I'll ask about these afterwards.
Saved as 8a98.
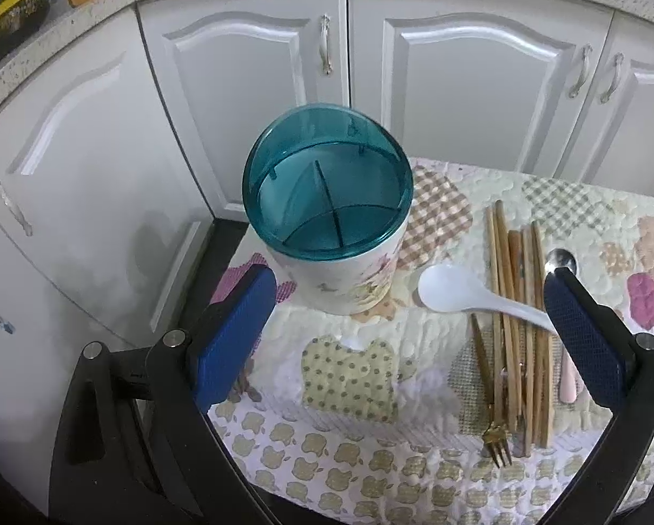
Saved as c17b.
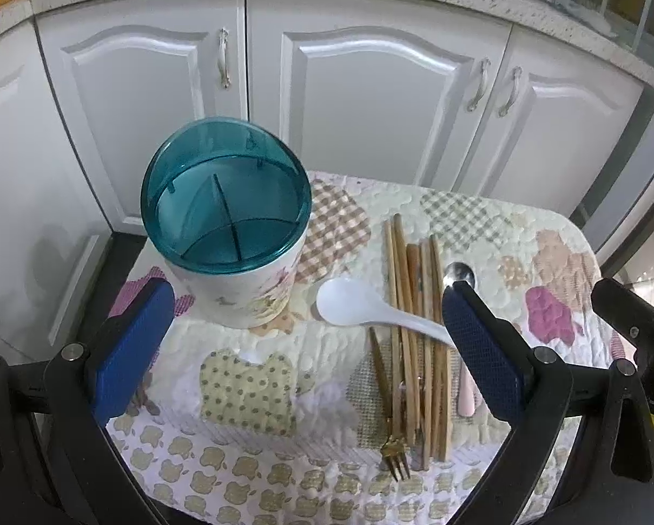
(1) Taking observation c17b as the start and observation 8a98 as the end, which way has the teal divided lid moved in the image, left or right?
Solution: right
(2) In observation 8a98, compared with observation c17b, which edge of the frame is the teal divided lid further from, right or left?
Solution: left
